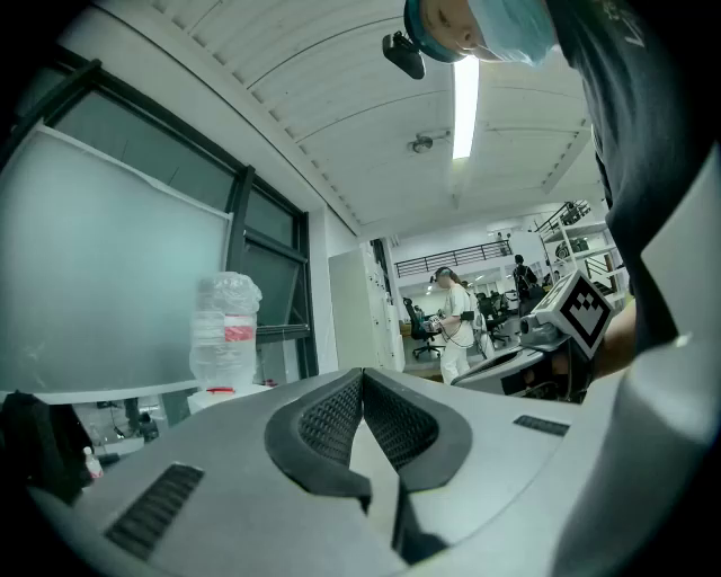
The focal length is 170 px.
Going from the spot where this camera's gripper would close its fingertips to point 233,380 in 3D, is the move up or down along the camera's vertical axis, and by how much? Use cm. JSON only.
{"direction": "down", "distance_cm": 31.3}

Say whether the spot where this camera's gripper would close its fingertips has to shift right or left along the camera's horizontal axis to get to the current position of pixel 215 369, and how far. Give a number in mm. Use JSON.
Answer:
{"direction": "left", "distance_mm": 548}

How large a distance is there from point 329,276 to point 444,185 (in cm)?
256.1

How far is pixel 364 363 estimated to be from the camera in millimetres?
1667

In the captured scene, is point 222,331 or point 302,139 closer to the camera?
point 222,331

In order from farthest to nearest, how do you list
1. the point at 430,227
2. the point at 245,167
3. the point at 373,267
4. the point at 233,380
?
the point at 430,227 > the point at 373,267 > the point at 245,167 > the point at 233,380

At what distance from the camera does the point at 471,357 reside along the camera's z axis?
8.769 feet

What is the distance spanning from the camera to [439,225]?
10.582 feet

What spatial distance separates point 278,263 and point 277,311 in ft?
1.76

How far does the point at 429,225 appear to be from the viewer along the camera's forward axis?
3291 millimetres

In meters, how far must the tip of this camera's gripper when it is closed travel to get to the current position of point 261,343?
1.50

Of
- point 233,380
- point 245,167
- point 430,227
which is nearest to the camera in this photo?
point 233,380

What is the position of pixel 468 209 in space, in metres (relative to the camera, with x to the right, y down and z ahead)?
(2.226, -1.623, 3.039)

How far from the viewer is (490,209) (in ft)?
9.74

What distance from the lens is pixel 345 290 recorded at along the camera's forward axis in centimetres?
189.6

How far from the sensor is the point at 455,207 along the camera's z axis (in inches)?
122.80

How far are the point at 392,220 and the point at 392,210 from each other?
0.973ft

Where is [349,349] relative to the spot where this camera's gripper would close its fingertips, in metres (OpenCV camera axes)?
(-0.137, 0.631, 1.643)

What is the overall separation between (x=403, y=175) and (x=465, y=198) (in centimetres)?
158.1

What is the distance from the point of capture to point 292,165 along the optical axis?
158.3 cm

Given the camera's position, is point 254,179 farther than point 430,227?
No

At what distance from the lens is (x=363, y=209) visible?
10.005 feet

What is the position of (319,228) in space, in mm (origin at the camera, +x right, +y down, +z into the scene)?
(-577, -793, 2204)

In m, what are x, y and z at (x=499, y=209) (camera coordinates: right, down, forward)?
(3.006, -1.690, 2.913)

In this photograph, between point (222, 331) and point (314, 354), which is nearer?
point (222, 331)

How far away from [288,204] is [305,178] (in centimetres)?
43.1

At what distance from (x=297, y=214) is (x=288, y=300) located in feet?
4.13
